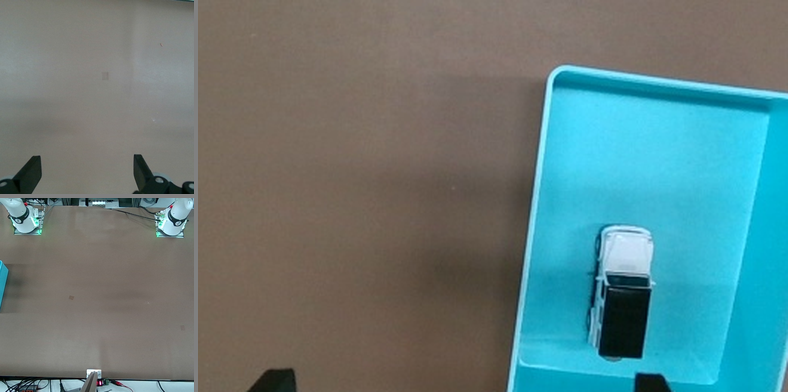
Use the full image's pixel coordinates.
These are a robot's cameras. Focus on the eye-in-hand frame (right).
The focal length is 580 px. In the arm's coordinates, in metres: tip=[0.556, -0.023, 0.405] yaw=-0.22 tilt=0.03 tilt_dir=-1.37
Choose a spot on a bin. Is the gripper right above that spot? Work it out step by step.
Bin: pixel (787, 268)
Where the gripper would land: (488, 182)
Offset right in the picture ≈ 0.263 m
Offset up in the picture ≈ -0.069 m
Picture right, in the arm's axes = (cos(yaw), sin(yaw)) = (cos(-0.22), sin(-0.22)) = (0.976, -0.218)
Picture up, in the arm's axes = (-sin(yaw), cos(yaw)) = (0.218, 0.976)
Move = offset right * picture right + offset up * picture up = 0.263 * (0.976, -0.218) + (-0.069) * (0.218, 0.976) = (0.242, -0.125) m
Goal = tip + move = (0.556, -0.023) + (0.242, -0.125) = (0.798, -0.148) m
Length of the move = sqrt(0.242^2 + (-0.125)^2) = 0.272 m
Lined up (within 0.02 m)? 0.272 >= 0.02, so no
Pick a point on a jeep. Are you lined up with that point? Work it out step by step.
Jeep: pixel (624, 290)
Where the gripper would land: (488, 182)
Offset right in the picture ≈ 0.124 m
Offset up in the picture ≈ -0.094 m
Picture right, in the arm's axes = (cos(yaw), sin(yaw)) = (cos(-0.22), sin(-0.22)) = (0.976, -0.218)
Picture up, in the arm's axes = (-sin(yaw), cos(yaw)) = (0.218, 0.976)
Move = offset right * picture right + offset up * picture up = 0.124 * (0.976, -0.218) + (-0.094) * (0.218, 0.976) = (0.101, -0.119) m
Goal = tip + move = (0.556, -0.023) + (0.101, -0.119) = (0.657, -0.142) m
Length of the move = sqrt(0.101^2 + (-0.119)^2) = 0.156 m
Lined up (within 0.02 m)? 0.156 >= 0.02, so no
